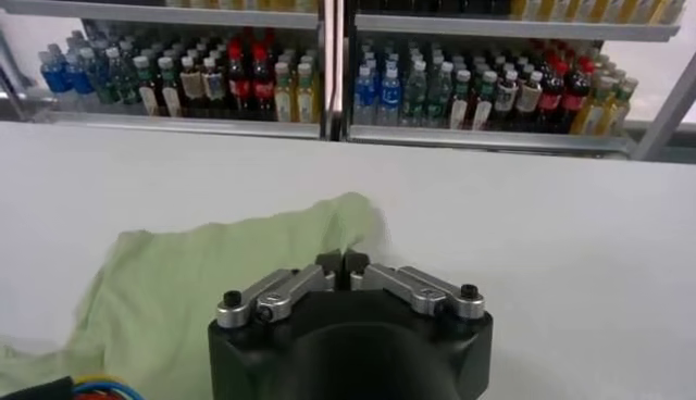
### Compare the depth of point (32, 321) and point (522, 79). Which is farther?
Point (522, 79).

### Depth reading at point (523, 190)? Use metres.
The depth is 0.282 m.

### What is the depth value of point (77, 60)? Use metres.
Estimated at 1.081 m.

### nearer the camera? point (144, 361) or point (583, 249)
Should be point (144, 361).

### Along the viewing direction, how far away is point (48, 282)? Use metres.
Close to 0.203 m.

